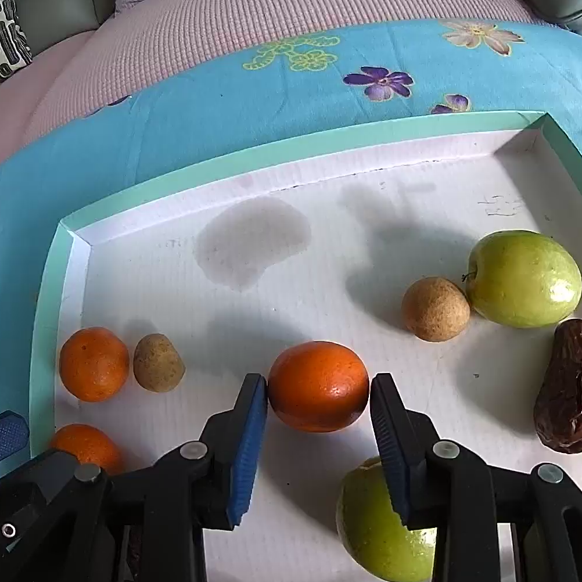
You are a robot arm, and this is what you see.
### Stitching this image onto the left end of a panorama, would the shallow white tray at (50, 300) sit nearer the stitch line than the far edge?
no

### Which direction of camera yaw, right or left, would bring the green apple at (384, 527) closer to the middle of the image?
right

### If I crop a thin strip at a time from the right side, which of the dark wrinkly date at (574, 393) or the green apple at (384, 527) stays in the picture longer?
the green apple

